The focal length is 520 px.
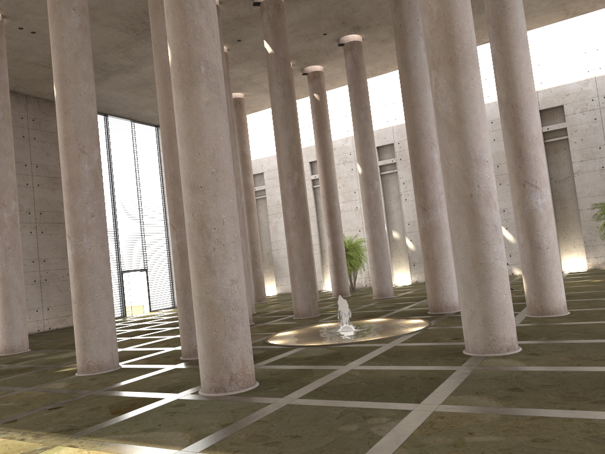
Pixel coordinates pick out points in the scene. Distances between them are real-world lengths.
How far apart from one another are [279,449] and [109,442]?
2092 mm

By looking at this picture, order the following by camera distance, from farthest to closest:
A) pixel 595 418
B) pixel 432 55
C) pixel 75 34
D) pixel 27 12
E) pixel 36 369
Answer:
pixel 27 12 > pixel 36 369 > pixel 75 34 > pixel 432 55 > pixel 595 418

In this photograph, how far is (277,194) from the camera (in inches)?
1219

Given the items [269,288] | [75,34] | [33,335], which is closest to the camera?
[75,34]

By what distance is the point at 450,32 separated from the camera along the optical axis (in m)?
8.29

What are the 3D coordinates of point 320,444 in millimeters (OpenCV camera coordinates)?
(171, 2055, 4959)

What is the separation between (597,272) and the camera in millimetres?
21202

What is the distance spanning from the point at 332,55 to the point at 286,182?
8.84 metres

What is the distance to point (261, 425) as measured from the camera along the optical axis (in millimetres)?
5761

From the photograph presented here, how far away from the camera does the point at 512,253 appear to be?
79.8 feet

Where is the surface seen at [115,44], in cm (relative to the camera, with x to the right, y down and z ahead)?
(-691, -676, 1936)

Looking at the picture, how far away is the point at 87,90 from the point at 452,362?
8833 millimetres

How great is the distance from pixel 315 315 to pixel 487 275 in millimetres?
8914

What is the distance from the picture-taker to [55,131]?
24.3m

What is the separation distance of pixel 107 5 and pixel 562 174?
773 inches

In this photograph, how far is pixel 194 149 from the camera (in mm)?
7618

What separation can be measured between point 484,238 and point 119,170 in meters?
23.2

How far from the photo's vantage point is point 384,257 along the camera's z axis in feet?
67.1

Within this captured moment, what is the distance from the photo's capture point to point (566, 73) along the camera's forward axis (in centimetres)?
2317

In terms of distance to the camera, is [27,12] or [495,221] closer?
[495,221]

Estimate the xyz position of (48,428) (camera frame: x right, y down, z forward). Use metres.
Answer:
(-3.20, 2.55, 6.62)

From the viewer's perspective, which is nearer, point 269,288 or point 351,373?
point 351,373

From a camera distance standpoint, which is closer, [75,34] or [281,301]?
[75,34]
